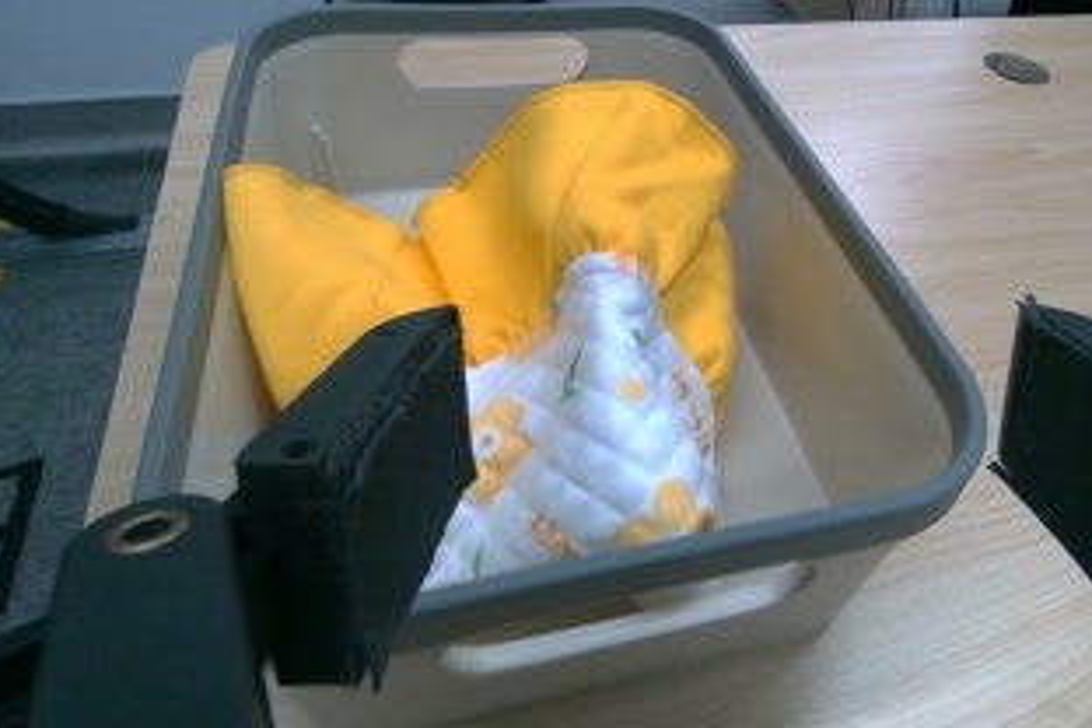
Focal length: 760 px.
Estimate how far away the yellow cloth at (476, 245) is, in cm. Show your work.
True size ≈ 15.5 cm
Edges: (229, 245), (726, 245)
Size in the image = 726 − 229 = 497 px
Depth = focal length × true size ÷ size in the image = 760 × 15.5 ÷ 497 = 23.7 cm
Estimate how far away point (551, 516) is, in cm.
18.7
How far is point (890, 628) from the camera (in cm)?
24.1
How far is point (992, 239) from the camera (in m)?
0.40
